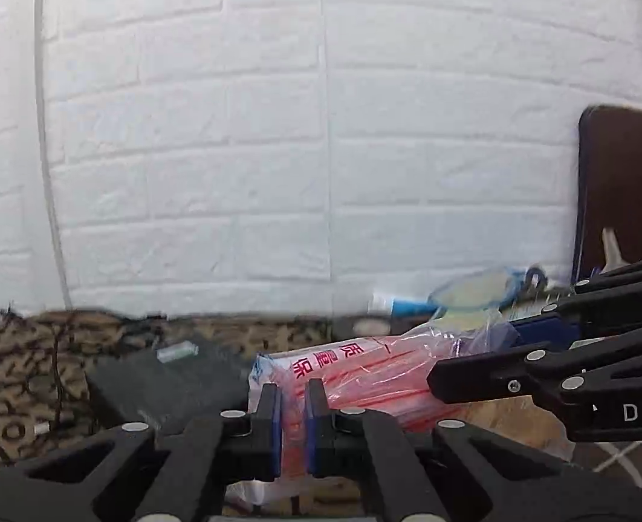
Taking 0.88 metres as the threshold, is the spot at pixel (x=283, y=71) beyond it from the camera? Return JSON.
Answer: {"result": false}
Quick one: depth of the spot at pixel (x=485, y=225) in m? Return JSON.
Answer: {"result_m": 0.46}
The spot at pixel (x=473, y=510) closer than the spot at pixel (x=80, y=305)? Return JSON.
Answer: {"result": true}
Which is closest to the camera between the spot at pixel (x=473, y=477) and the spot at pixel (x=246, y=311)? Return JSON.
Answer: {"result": "spot at pixel (x=473, y=477)"}
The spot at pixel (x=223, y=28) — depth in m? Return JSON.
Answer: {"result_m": 0.40}
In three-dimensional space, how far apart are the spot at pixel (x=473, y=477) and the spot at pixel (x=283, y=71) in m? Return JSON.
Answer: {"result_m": 0.41}
